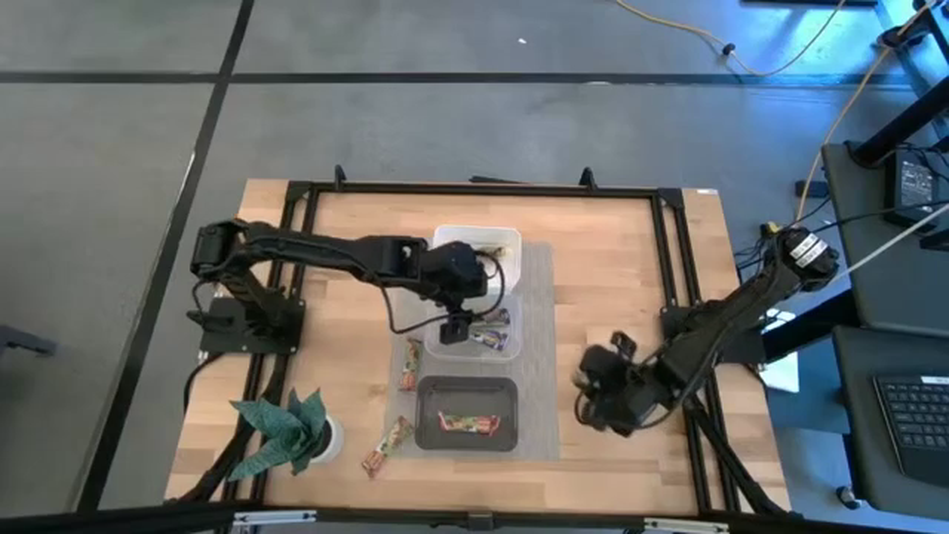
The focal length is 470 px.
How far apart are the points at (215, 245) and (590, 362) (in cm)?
61.9
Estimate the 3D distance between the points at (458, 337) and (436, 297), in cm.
7.8
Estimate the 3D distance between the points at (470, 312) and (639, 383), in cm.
30.3
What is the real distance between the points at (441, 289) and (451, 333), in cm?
7.7
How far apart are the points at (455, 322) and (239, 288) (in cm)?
36.6
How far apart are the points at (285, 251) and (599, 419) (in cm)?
57.9
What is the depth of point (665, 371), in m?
0.712
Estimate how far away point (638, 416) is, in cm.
70.6
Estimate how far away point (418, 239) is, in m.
0.757
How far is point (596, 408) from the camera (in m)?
0.814
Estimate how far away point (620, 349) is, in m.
0.868
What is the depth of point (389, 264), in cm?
71.7
